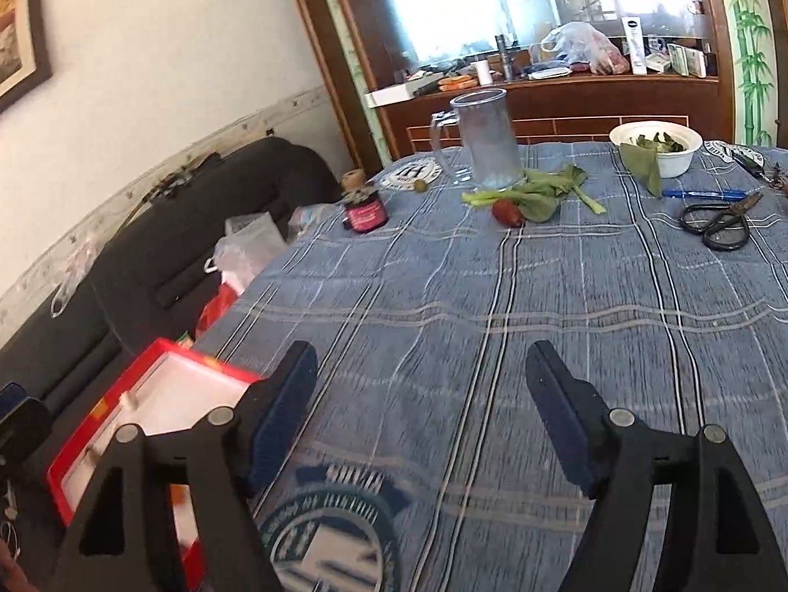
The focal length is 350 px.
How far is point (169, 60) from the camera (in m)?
0.99
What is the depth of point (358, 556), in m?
0.15
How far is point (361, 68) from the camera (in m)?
1.23
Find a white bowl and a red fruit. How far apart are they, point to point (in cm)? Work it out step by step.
White bowl: pixel (673, 164), depth ≈ 37.7 cm
Red fruit: pixel (504, 210), depth ≈ 41.8 cm
Gap in the image plane ≈ 25.3 cm
Depth gap = 41.8 - 37.7 = 4.1 cm
Total distance = √(gap in the image plane² + depth gap²) = √(25.3² + 4.1²) = 25.6 cm
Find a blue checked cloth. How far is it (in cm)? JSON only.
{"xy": [422, 497], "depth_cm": 17.7}
